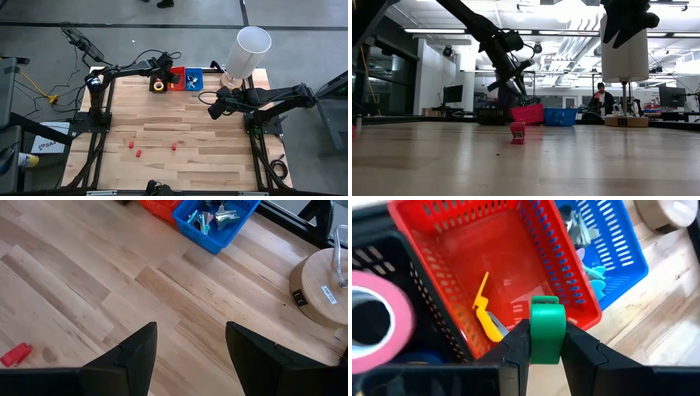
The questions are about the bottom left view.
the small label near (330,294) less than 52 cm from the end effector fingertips yes
